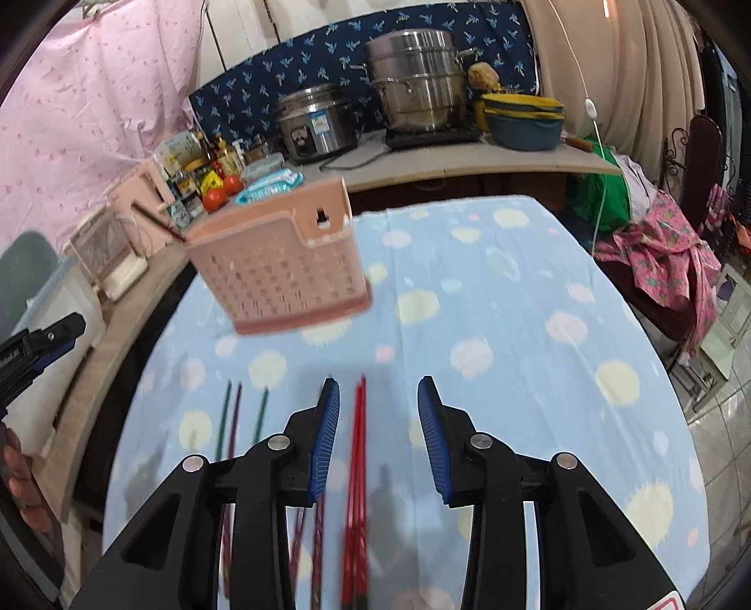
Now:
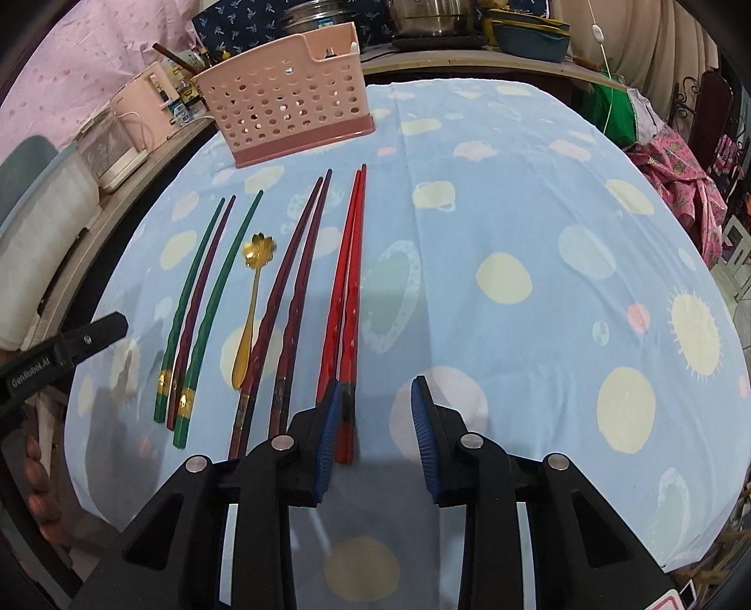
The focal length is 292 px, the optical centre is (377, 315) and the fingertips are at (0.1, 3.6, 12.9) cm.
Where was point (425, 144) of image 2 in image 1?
[422, 344]
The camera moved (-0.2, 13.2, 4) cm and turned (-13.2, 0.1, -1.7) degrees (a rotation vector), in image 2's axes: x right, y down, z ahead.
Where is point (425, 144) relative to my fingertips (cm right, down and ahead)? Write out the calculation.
In image 1: (422, 344)
Lens distortion: too large to triangulate
Depth by eye ≈ 25.0 cm
Right of the camera ≈ 4.7 cm
Down from the camera ≈ -16.9 cm
From the fingertips = (right, down, depth) - fingertips = (4.7, -16.9, 25.0) - (0.1, 3.6, 12.9) = (4.6, -20.5, 12.1) cm
Between the fingers? no
